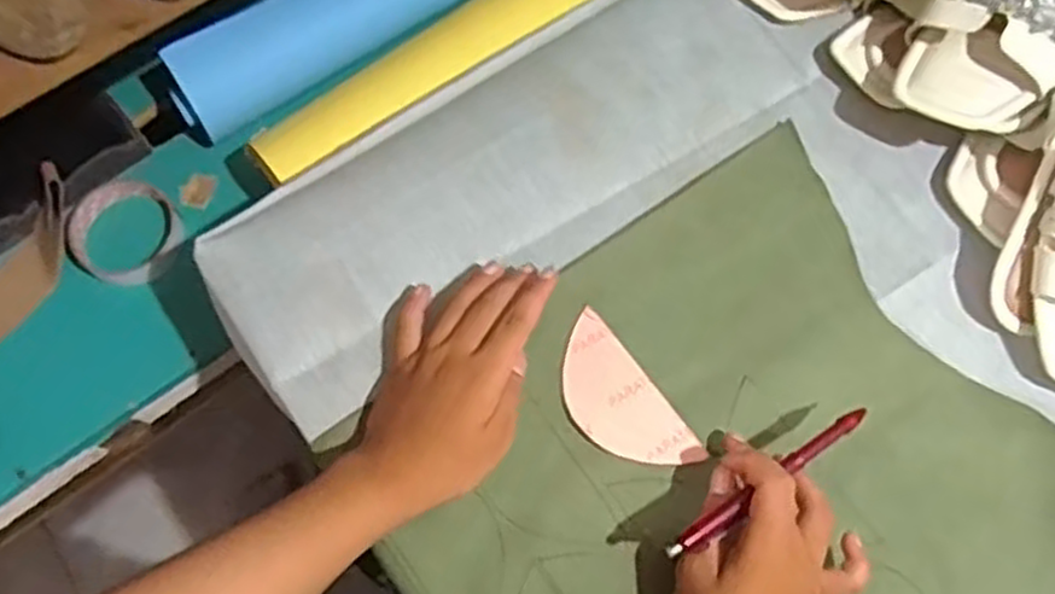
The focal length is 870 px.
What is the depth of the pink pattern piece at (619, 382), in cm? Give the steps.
Opposite edges: (580, 311), (701, 461)
True size across the line of sight ≈ 11.4 cm
Size in the image = √((701 - 580)² + (461 - 311)²) = 193 px
Depth = focal length · true size / size in the image = 870 · 11.4 / 193 = 51.4 cm
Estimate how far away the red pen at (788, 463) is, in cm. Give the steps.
Opposite edges: (667, 557), (867, 412)
True size across the line of sight ≈ 13.0 cm
Size in the image = √((867 - 667)² + (557 - 412)²) = 247 px
Depth = focal length · true size / size in the image = 870 · 13.0 / 247 = 45.8 cm
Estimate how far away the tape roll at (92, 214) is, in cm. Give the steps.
Opposite edges: (66, 233), (184, 233)
True size across the line of sight ≈ 9.3 cm
Size in the image = 184 - 66 = 118 px
Depth = focal length · true size / size in the image = 870 · 9.3 / 118 = 68.6 cm
